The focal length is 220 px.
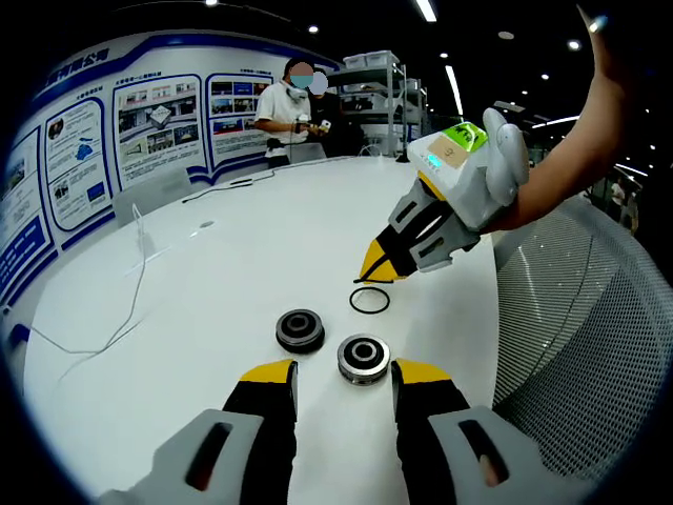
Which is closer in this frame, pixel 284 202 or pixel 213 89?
pixel 284 202

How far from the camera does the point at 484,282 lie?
255 mm

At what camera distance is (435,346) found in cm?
18.1

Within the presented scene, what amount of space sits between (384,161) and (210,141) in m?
1.800

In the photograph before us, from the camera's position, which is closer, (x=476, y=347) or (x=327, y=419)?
(x=327, y=419)

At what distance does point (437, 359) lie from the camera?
0.169 m

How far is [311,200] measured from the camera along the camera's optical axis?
0.582m

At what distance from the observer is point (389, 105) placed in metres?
1.905

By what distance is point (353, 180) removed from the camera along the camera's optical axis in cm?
79.3

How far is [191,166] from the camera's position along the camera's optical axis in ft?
5.657

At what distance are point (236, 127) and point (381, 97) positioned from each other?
1721 mm

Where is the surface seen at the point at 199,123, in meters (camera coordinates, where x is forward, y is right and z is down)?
(1.582, -1.415, -1.337)

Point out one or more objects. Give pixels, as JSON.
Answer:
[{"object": "black ring", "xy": [369, 300]}]

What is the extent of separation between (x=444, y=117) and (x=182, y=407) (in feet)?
21.280

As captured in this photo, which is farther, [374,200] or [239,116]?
[239,116]

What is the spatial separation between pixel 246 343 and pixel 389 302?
0.512 ft

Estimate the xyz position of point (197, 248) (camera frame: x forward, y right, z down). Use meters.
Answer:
(0.371, -0.282, -0.018)

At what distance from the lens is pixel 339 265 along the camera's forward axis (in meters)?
0.304
